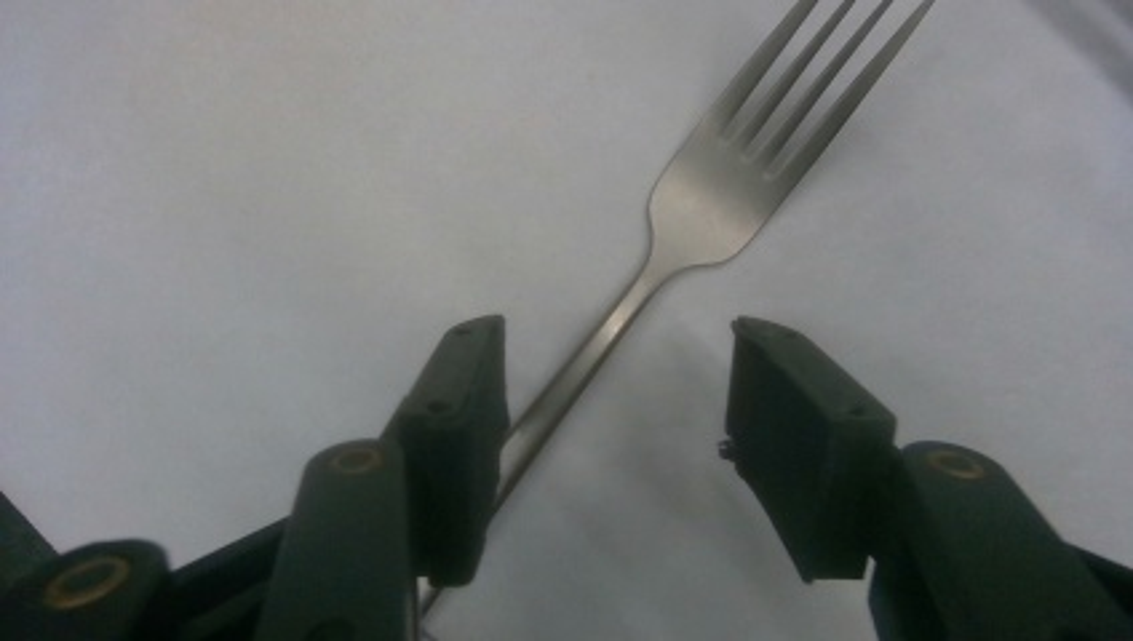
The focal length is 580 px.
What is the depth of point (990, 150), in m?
0.12
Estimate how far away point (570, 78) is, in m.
0.13
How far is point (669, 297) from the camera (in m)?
0.12
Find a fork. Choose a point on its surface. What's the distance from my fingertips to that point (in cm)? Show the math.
Where the fingertips would meet: pixel (611, 354), depth ≈ 11.2 cm
Fork: pixel (730, 180), depth ≈ 12.3 cm
Forward = object depth − fingertip depth = 12.3 − 11.2 = 1.1 cm
Right of the fingertips ≈ 2.6 cm
Down from the fingertips ≈ -3.6 cm
Straight-line distance = √(forward² + right² + down²) = √(1.1² + 2.6² + (-3.6)²) = 4.6 cm
